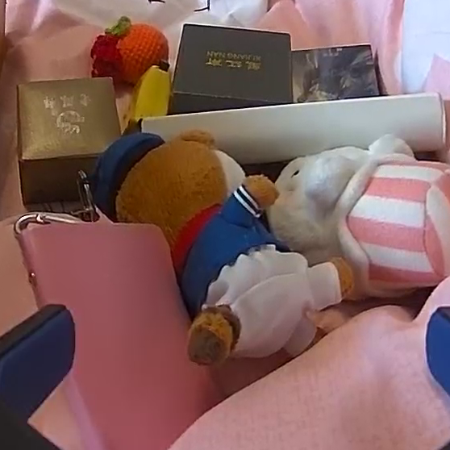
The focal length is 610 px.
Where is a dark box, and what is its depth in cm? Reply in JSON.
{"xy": [234, 70], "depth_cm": 38.0}
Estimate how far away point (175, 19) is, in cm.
48.3
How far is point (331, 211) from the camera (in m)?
0.268
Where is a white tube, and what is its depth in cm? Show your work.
Position in the image: (304, 122)
Edge pixels: (292, 104), (296, 158)
Size in pixels = sqrt((296 - 292)^2 + (158 - 104)^2) = 54 px
Real size ≈ 2.8 cm
Depth = focal length * real size / size in pixels = 610 * 2.8 / 54 = 31.6 cm
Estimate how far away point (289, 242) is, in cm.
27.0
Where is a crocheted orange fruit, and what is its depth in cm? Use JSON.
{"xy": [134, 50], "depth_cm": 40.0}
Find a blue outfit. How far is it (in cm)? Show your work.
Position in the image: (226, 255)
Edge pixels: (179, 276), (262, 219)
Size in pixels = sqrt((262 - 179)^2 + (276 - 219)^2) = 101 px
Real size ≈ 4.2 cm
Depth = focal length * real size / size in pixels = 610 * 4.2 / 101 = 25.4 cm
